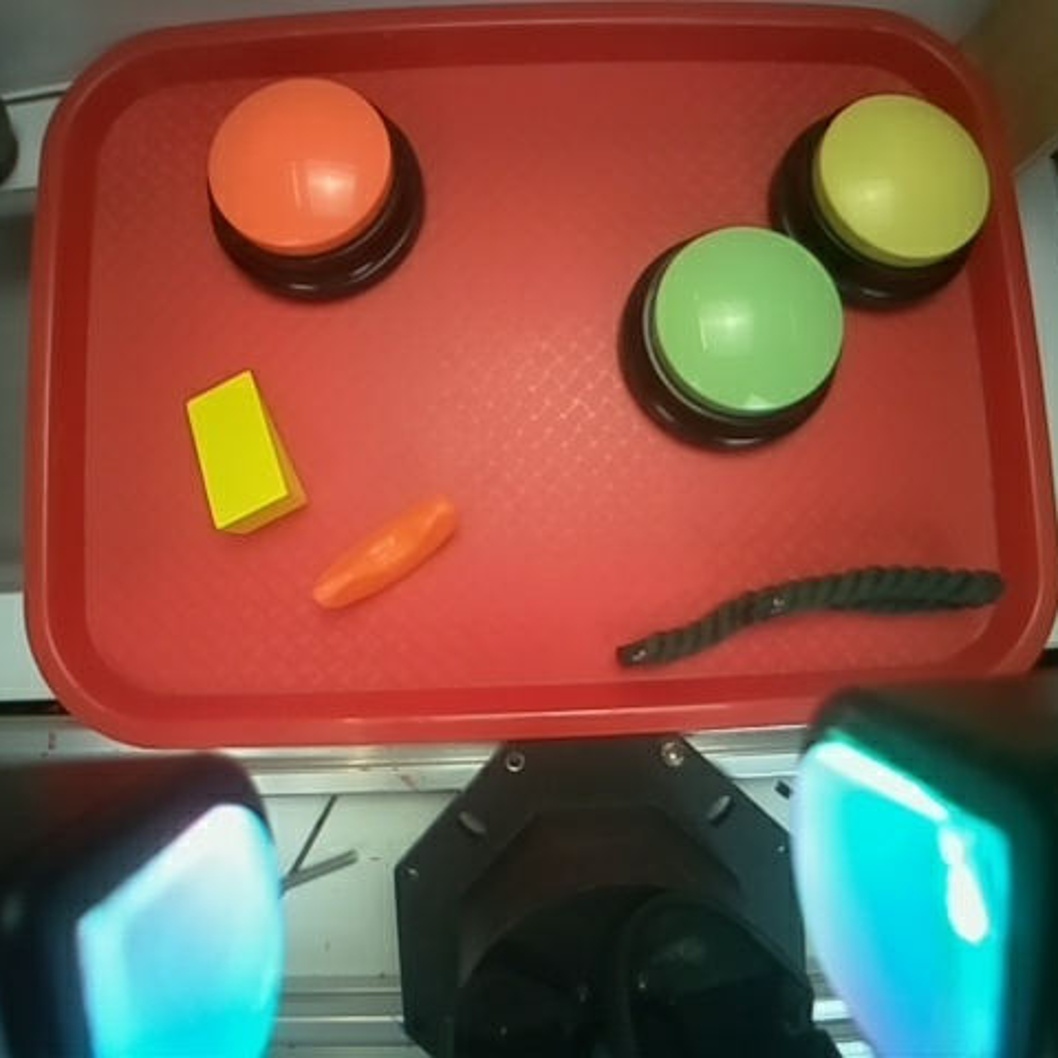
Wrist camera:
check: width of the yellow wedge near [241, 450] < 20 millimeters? No
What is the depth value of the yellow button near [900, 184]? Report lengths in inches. 10.7 inches
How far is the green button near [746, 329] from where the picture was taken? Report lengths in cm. 26.5 centimeters
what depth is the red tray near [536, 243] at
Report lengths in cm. 30.1 centimeters
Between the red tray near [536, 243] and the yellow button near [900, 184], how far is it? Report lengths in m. 0.145 meters
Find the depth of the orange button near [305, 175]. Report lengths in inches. 10.5 inches
